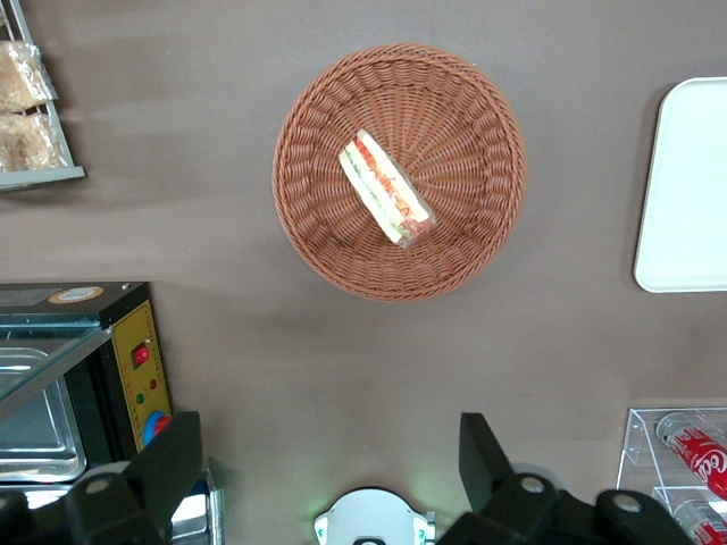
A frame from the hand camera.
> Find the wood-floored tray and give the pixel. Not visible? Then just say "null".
null
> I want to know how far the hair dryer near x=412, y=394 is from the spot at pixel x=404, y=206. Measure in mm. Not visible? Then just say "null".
null
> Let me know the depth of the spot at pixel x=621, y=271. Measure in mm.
593 mm.
